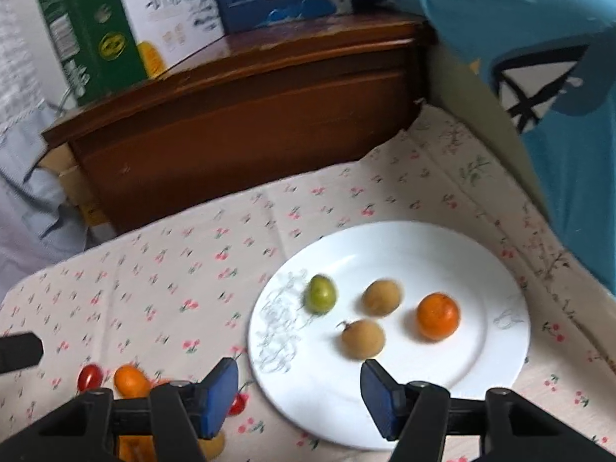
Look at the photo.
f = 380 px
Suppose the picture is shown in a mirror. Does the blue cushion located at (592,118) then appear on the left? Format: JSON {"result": "yes"}
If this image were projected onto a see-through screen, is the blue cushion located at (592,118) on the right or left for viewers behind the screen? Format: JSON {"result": "left"}
